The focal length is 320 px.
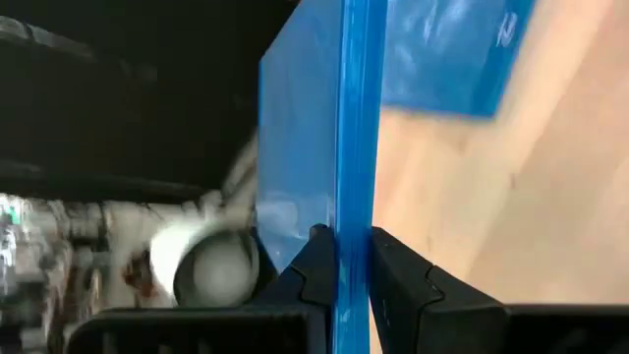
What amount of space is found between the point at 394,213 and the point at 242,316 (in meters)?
0.293

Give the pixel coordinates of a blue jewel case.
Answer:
[329, 139]

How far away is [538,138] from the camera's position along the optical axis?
229 millimetres

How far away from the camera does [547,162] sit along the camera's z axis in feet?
0.730

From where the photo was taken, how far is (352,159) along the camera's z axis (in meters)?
0.088

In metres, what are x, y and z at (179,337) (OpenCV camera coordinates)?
(-0.016, 0.018, 0.036)

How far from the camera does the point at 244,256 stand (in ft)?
1.085

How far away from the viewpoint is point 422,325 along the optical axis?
6.1 cm

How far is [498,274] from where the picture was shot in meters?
0.237

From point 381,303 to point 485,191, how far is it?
8.11 inches

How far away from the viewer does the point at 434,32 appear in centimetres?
30.0

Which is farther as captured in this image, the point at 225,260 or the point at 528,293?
the point at 225,260

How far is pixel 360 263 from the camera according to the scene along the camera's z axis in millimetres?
95

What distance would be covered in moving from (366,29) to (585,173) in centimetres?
20.9

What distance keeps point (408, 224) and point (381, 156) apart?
0.078m

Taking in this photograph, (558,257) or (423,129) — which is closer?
(558,257)

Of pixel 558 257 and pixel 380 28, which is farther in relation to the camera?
pixel 558 257

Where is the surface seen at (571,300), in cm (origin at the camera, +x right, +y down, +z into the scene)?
(16.4, 7.7, 20.3)
